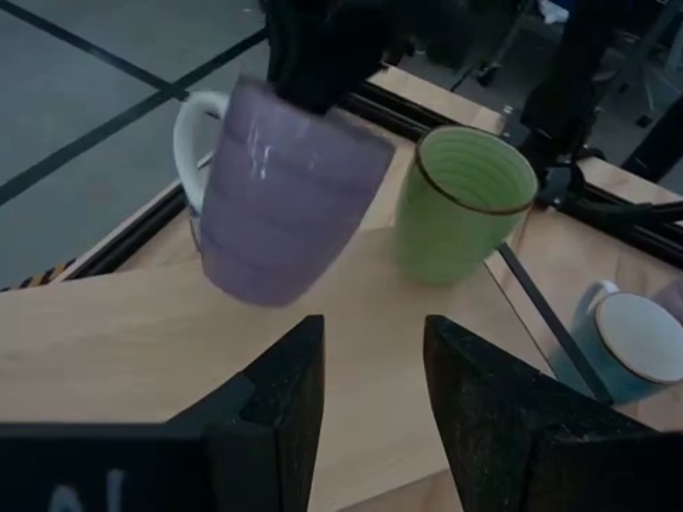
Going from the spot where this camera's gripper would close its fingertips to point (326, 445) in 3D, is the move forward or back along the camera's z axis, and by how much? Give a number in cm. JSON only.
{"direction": "forward", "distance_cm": 17.2}

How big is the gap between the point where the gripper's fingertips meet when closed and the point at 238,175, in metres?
0.12

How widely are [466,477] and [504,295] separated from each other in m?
0.32

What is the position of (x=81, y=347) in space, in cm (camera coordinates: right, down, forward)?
(-16.6, 5.9, 29.2)

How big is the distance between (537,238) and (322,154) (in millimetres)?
546

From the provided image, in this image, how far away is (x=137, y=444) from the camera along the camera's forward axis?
3.5 centimetres

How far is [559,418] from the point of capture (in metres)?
0.06

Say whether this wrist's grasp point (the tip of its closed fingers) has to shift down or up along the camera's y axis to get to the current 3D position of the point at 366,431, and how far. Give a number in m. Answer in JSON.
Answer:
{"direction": "down", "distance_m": 0.091}

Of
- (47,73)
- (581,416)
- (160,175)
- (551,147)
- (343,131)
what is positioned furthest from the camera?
(47,73)

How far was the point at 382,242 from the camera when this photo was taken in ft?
1.29

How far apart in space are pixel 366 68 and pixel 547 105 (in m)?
0.46

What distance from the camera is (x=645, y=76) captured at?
2.80 metres

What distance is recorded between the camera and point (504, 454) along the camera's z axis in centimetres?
6.8

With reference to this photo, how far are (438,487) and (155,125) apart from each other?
79.47 inches

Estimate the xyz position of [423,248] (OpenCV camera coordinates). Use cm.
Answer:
(5.9, -0.6, 33.5)

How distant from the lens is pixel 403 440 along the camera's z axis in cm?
29.1

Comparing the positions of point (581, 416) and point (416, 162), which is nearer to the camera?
point (581, 416)

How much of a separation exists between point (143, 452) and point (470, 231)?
28.6 cm

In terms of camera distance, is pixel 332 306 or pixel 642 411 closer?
pixel 332 306

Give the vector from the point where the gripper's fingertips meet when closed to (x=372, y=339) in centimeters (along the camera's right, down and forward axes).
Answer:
(1.2, 4.0, 22.3)

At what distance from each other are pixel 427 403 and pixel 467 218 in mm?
126

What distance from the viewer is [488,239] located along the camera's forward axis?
30.8 centimetres

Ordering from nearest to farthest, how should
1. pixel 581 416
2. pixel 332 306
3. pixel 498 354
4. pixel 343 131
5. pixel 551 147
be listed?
1. pixel 581 416
2. pixel 498 354
3. pixel 343 131
4. pixel 332 306
5. pixel 551 147

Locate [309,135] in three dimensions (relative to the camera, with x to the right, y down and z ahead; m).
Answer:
(-0.013, -0.049, 0.187)

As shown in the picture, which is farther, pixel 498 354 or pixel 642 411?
pixel 642 411

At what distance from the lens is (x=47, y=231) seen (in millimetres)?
1591

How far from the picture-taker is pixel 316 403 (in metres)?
0.09
